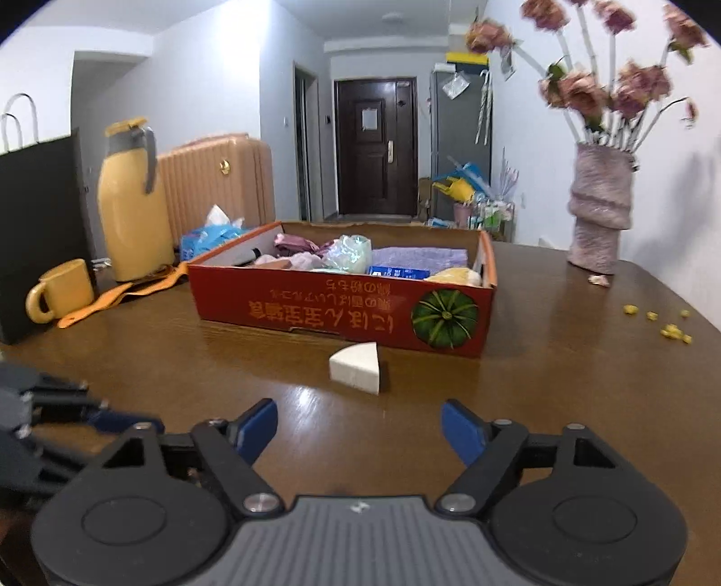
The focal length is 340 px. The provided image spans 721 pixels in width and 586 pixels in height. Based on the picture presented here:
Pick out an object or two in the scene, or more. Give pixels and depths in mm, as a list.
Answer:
- box [342,309]: 305 mm
- yellow thermos [131,198]: 467 mm
- sponge [355,368]: 256 mm

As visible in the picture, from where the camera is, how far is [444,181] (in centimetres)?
267.2

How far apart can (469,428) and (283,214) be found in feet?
11.04

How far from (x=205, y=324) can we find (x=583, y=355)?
0.41m

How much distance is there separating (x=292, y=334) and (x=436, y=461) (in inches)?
7.80

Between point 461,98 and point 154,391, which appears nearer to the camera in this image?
point 154,391

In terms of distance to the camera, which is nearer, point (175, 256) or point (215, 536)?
point (215, 536)

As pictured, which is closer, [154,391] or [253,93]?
[154,391]

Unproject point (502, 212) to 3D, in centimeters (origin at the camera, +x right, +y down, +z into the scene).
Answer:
(85.2, -69.3, 183.8)

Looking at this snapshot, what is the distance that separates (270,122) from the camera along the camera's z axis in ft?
8.40

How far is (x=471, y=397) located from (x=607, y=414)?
12.0 centimetres

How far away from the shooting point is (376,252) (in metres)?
0.44

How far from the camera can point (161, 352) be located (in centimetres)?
31.0

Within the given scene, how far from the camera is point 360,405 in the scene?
24.4 centimetres

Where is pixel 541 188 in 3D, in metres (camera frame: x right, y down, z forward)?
(0.866, -0.663, 1.360)

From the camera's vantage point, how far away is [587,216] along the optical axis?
0.47 metres

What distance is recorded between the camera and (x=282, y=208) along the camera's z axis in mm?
3121

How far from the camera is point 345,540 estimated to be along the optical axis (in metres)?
0.04
